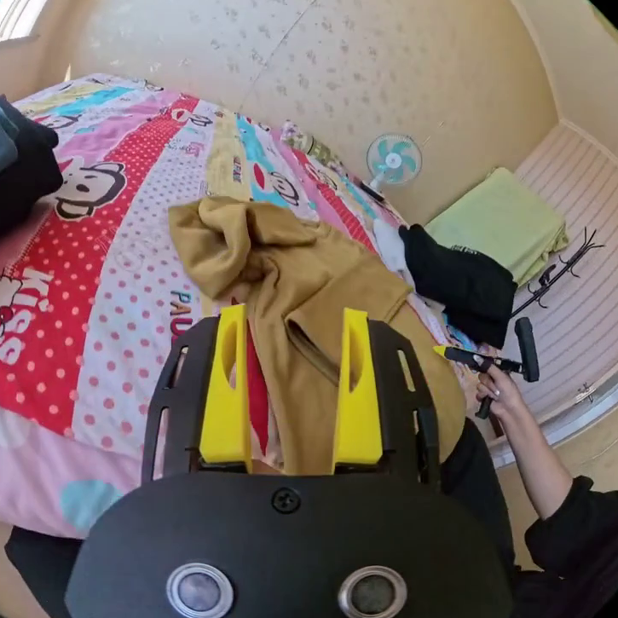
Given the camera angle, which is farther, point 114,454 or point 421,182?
point 421,182

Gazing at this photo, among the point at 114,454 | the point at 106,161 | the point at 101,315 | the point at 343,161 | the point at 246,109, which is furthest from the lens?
the point at 343,161

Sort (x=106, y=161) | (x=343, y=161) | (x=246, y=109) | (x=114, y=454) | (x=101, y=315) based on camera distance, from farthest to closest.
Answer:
(x=343, y=161) → (x=246, y=109) → (x=106, y=161) → (x=101, y=315) → (x=114, y=454)

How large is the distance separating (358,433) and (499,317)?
101.8cm

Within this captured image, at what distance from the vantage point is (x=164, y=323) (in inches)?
9.82

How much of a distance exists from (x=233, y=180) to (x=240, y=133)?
62.1cm

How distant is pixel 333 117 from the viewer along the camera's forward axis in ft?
4.422

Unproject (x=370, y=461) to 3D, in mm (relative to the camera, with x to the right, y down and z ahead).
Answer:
(18, 44, 61)

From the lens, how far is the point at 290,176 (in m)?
0.877

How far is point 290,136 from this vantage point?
1.271 meters

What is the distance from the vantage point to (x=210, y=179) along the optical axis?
0.519 meters

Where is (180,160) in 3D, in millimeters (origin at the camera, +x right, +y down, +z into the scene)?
(-331, -389, 503)

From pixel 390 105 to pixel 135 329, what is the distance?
2.004m

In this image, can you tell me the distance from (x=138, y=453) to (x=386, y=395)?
211 millimetres

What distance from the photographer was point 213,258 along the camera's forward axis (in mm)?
314

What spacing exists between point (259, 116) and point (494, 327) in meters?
1.749

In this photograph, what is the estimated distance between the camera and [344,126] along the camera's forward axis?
1.415 meters

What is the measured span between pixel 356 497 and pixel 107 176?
0.598 meters

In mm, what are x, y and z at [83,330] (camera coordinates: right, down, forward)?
(-237, 21, 183)

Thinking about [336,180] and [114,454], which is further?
[336,180]

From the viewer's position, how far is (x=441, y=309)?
86.5cm

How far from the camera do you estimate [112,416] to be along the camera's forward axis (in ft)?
0.518

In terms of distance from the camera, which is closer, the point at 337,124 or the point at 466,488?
the point at 466,488
